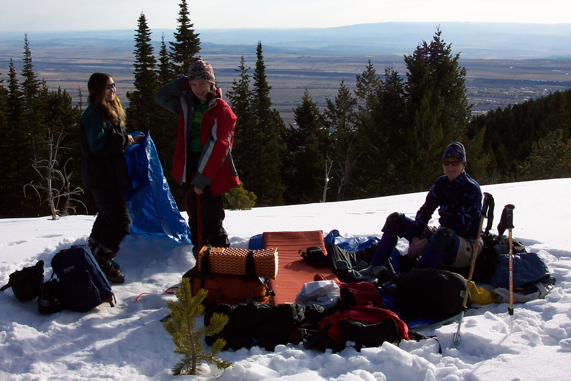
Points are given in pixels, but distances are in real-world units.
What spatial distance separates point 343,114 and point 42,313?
35409mm

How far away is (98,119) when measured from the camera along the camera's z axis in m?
3.76

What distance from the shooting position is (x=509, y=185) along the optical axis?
11227mm

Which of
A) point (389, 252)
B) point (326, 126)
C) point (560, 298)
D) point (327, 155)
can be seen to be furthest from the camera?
point (326, 126)

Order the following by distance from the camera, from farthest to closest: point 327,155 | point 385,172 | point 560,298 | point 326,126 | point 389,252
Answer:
point 326,126, point 327,155, point 385,172, point 389,252, point 560,298

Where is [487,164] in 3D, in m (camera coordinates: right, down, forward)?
(12.78, -1.66, 28.80)

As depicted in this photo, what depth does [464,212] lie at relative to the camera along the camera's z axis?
163 inches

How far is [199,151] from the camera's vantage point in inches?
171

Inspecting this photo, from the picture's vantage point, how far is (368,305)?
3404 millimetres

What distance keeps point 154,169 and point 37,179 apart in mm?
28683

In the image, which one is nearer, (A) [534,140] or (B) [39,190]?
(B) [39,190]

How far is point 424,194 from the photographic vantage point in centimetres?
1055

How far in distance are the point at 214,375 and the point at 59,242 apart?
2.86m

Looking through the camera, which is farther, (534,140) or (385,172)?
(534,140)

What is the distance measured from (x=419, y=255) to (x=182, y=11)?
25.4 metres

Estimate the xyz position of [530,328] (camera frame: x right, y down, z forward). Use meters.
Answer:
(1.67, 0.94, 3.16)

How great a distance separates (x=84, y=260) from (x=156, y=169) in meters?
1.46

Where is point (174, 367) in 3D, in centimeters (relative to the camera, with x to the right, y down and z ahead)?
(-69, 110, 275)

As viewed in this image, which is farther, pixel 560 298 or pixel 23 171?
pixel 23 171

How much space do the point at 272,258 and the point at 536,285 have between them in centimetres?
222

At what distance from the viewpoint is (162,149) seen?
90.8ft

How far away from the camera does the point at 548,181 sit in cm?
1148

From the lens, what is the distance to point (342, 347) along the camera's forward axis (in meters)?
3.01
